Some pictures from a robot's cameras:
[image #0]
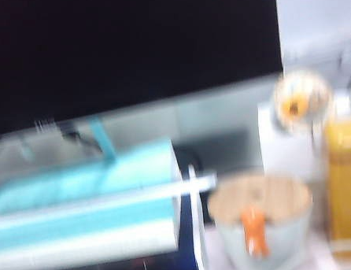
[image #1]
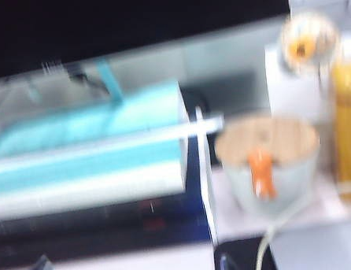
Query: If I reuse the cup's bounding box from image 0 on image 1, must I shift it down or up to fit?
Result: up
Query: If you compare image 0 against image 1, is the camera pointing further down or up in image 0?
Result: up
